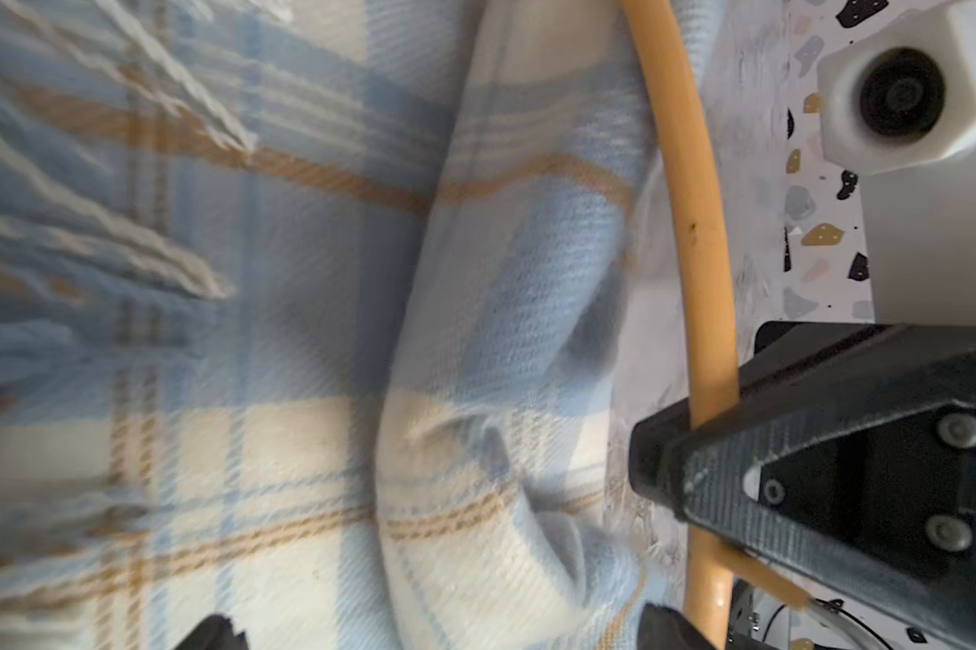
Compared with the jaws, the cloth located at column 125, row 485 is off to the left.
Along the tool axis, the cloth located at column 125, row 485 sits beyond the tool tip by 2.6cm.
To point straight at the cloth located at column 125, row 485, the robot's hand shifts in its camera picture up.
